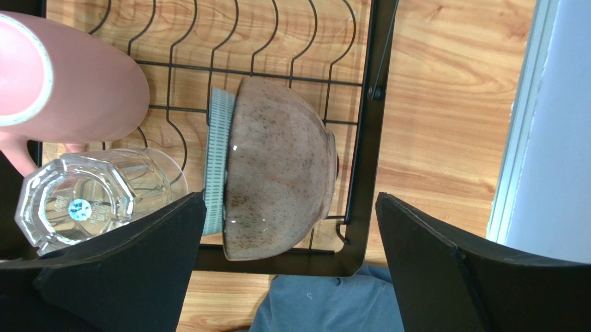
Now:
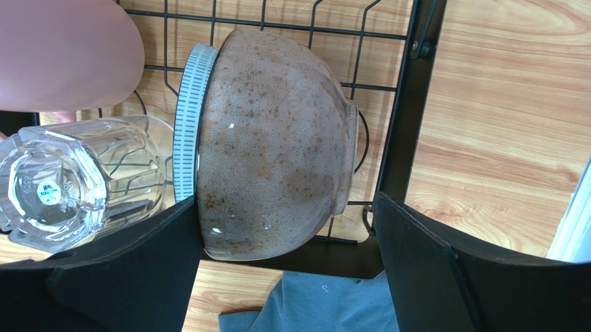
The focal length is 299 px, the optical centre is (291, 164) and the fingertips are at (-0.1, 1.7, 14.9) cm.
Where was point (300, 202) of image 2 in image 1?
[301, 201]
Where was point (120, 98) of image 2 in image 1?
[126, 133]
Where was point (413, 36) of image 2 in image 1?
[368, 84]
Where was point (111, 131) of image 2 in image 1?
[127, 158]
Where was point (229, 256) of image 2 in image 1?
[242, 252]
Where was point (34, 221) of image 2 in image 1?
[60, 236]
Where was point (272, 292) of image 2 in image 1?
[259, 308]
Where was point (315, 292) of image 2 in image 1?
[300, 301]
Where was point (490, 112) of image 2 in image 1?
[427, 141]
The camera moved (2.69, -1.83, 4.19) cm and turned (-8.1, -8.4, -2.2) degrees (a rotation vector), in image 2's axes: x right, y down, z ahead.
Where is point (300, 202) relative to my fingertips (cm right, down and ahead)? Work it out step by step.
Same point in image 1: (301, 201)
Lens distortion: small
With the camera's turn undone = (301, 201) rotated by (8.1, 8.4, 2.2) degrees = (345, 160)
Shift in x = 345 - 300 = 45 px
Pixels from centre = 345 - 291 = 54 px
Depth = (focal length * move right - pixels from centre * move ahead) / shift = (299 * 2.69 - 54 * 4.19) / 45 = (804.31 - 226.26) / 45 = 578.05 / 45 = 12.8 cm
Right of the camera = (x - centre x) * depth / focal length = (300 - 291) * 12.8 / 299 = 0.4 cm
Down from the camera = (y - centre y) * depth / focal length = (202 - 164) * 12.8 / 299 = 1.6 cm
From the fingertips = (right, down, depth) - fingertips = (0.4, 1.6, 12.8) - (-0.1, 1.7, 14.9) = (0.5, -0.1, -2.1) cm
Would closing now pinch that exact spot? maybe
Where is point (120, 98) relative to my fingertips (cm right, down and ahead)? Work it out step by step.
Same point in image 1: (126, 133)
Lens distortion: small
With the camera's turn undone = (126, 133) rotated by (8.1, 8.4, 2.2) degrees = (178, 88)
Shift in x = 178 - 120 = 58 px
Pixels from centre = 178 - 291 = -113 px
Depth = (focal length * move right - pixels from centre * move ahead) / shift = (299 * 2.69 - (-113) * 4.19) / 58 = (804.31 - (-473.47)) / 58 = 1277.78 / 58 = 22.0 cm
Right of the camera ≈ -12.7 cm
Down from the camera ≈ -4.9 cm
From the fingertips = (right, down, depth) - fingertips = (-12.7, -4.9, 22.0) - (-0.1, 1.7, 14.9) = (-12.6, -6.6, 7.1) cm
Would closing now pinch that exact spot? no
